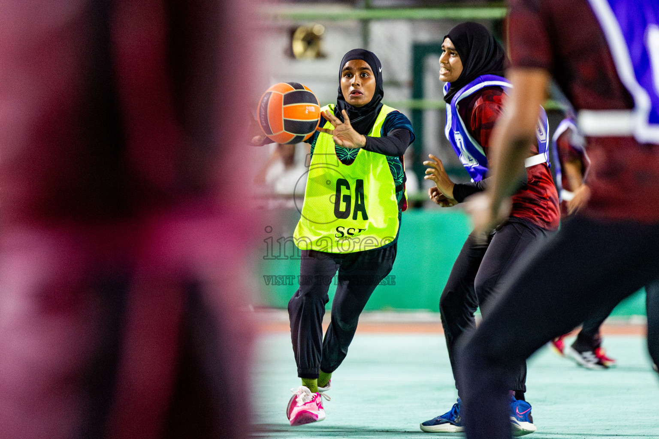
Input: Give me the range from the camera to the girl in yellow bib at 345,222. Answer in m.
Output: That's 4.77 metres.
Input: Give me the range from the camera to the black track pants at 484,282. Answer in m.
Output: That's 4.37 metres.
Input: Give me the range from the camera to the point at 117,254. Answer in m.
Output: That's 2.42 metres.
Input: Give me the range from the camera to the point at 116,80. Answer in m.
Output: That's 2.40 metres.
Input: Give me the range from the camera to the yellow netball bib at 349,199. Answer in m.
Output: That's 4.82 metres.
